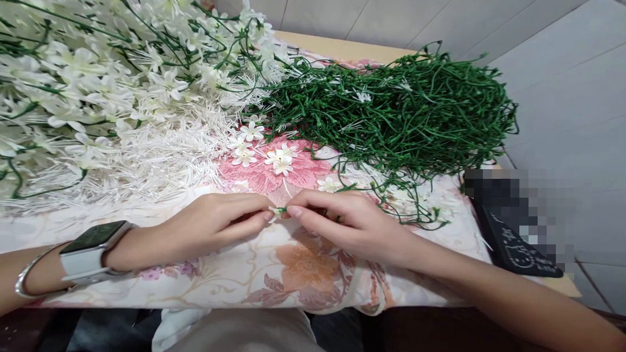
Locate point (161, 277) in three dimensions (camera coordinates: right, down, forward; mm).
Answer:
(-136, 125, 128)

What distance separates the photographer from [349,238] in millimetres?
145

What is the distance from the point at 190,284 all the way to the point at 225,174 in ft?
0.490

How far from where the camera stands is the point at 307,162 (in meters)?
0.252

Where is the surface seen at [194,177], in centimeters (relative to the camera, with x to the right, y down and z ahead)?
(-13.3, 0.1, 17.6)

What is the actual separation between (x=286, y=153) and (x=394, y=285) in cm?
22.5

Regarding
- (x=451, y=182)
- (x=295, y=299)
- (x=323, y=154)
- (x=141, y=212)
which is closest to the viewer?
(x=141, y=212)

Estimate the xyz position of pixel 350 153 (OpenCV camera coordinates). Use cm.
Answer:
(4.6, -4.0, 27.1)

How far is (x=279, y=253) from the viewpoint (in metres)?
0.183

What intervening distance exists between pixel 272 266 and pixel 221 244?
0.076 metres

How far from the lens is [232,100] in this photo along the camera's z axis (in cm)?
19.8

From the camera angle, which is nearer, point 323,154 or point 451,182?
point 323,154

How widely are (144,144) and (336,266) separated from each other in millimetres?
258

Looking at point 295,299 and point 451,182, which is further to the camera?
point 451,182

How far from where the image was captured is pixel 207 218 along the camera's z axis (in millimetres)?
118

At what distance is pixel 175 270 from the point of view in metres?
0.134

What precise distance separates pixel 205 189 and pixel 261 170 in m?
0.075

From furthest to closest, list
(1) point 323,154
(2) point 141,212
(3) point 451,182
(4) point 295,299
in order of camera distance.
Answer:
(3) point 451,182
(1) point 323,154
(4) point 295,299
(2) point 141,212

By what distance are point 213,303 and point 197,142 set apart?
0.706 ft

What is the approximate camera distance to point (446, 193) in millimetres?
315

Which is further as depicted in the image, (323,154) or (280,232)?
(323,154)

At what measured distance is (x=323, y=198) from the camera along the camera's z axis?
158 mm

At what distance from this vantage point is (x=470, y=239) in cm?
29.7
